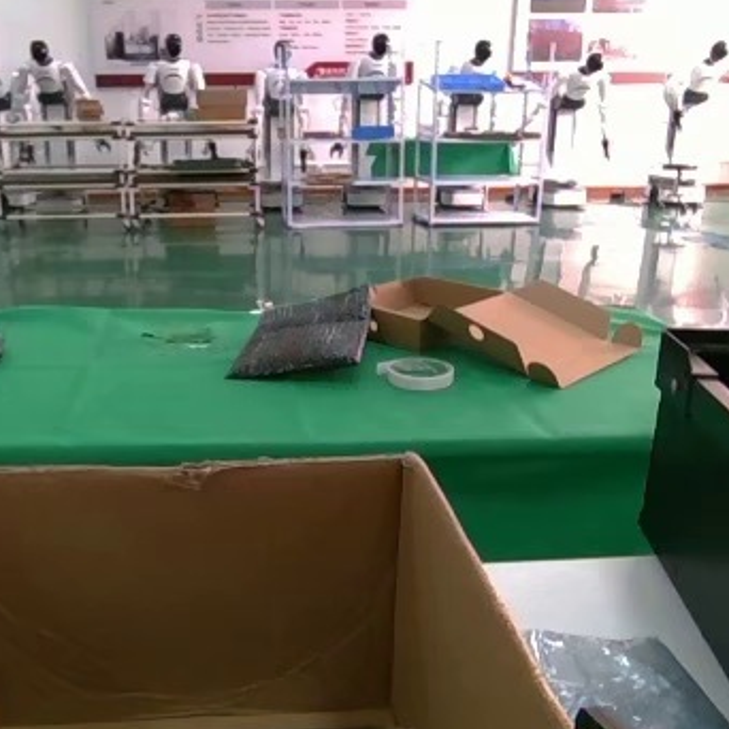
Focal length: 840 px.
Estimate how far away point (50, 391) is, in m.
1.072
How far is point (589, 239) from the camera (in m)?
6.417
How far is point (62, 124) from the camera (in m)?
6.906
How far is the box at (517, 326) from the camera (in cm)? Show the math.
Actual span: about 41.4 cm
Opposite edges: (373, 289), (629, 355)
Span in the image = sqrt((629 - 373)^2 + (355 - 289)^2) = 264 px
Distance from the camera = focal length * actual span / span in the image = 840 * 41.4 / 264 = 131.7 cm
